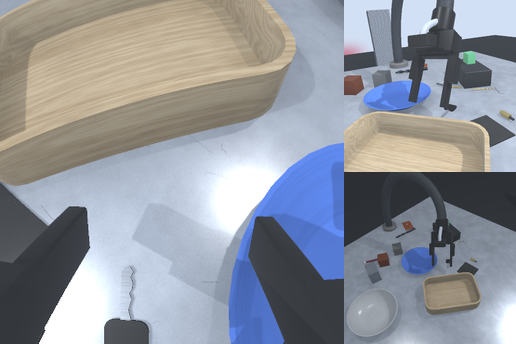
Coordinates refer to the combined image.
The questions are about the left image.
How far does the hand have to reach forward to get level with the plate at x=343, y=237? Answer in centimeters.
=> approximately 1.9 cm
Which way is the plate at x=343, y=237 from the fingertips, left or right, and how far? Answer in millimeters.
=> right 108 mm
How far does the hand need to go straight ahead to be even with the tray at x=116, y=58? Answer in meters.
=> approximately 0.107 m
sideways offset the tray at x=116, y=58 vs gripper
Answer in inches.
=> left 1.8 in
